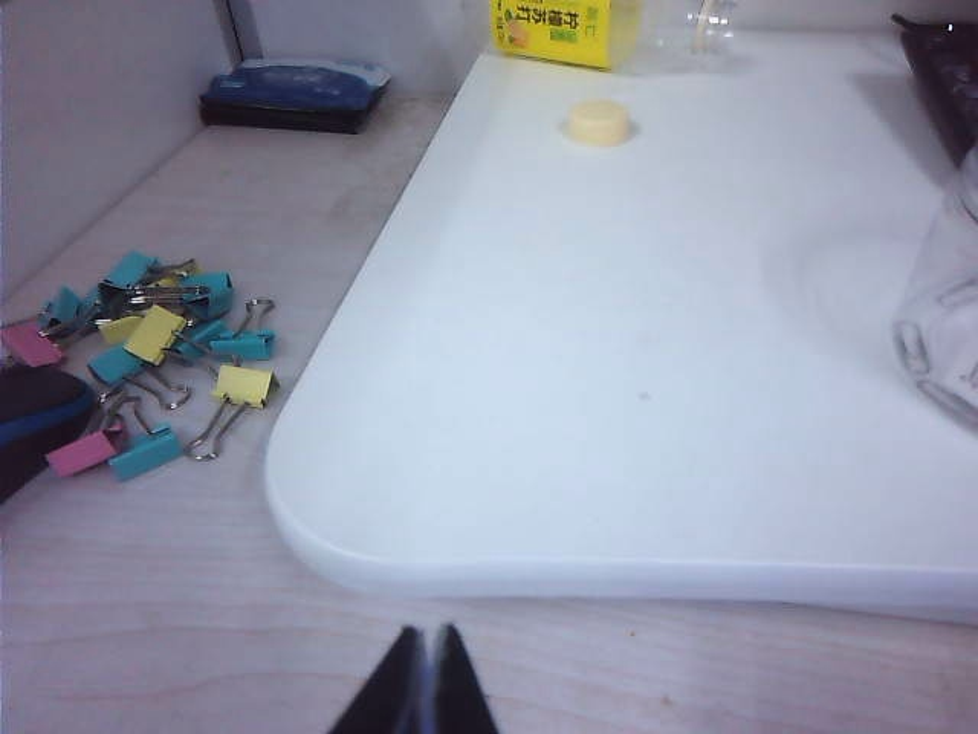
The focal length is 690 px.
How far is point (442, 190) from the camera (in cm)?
34.6
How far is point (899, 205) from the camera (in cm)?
31.6
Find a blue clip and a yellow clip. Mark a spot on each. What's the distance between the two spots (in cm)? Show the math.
Blue clip: pixel (208, 306), depth ≈ 35.4 cm
Yellow clip: pixel (155, 335), depth ≈ 33.0 cm
Gap across the image ≈ 2.2 cm
Depth gap = 35.4 − 33.0 = 2.4 cm
Straight-line distance = √(gap across the image² + depth gap²) = √(2.2² + 2.4²) = 3.3 cm
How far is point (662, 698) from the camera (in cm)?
21.5
